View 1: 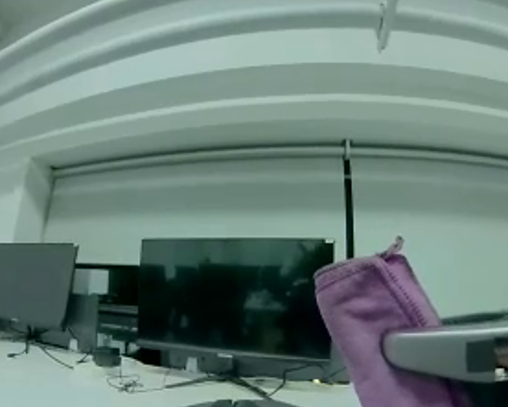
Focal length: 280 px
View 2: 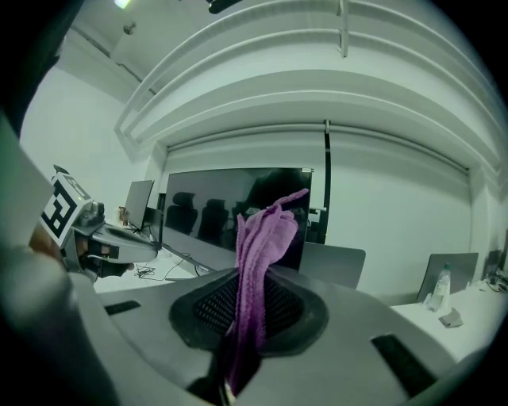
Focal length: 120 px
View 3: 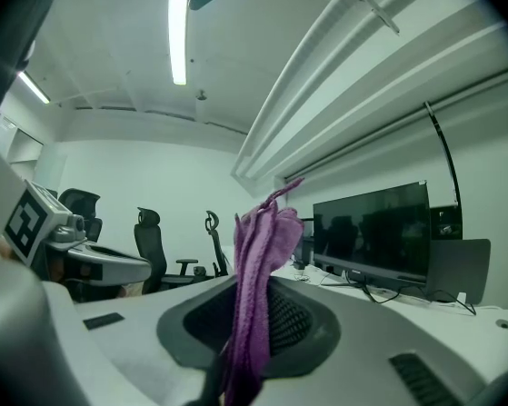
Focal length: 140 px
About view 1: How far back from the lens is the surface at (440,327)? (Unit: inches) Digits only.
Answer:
6
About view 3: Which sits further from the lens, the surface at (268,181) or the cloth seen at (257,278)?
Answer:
surface at (268,181)
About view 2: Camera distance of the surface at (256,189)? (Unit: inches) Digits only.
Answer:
13
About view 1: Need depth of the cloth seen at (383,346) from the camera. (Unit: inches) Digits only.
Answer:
7
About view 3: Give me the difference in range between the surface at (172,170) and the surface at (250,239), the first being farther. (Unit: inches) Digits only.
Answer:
81
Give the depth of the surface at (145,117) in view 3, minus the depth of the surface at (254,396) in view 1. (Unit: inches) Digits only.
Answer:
59
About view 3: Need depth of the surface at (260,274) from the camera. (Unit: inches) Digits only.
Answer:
3
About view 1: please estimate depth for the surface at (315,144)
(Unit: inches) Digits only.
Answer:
53
